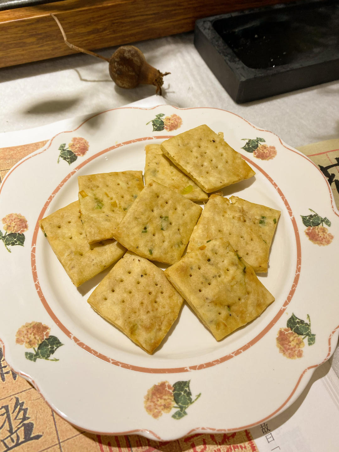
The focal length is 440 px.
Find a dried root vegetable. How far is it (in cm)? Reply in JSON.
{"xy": [125, 65], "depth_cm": 37.6}
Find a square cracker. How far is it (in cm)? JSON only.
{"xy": [219, 287], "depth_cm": 27.7}
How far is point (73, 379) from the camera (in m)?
0.254
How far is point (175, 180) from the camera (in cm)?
32.6
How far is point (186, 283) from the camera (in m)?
0.276
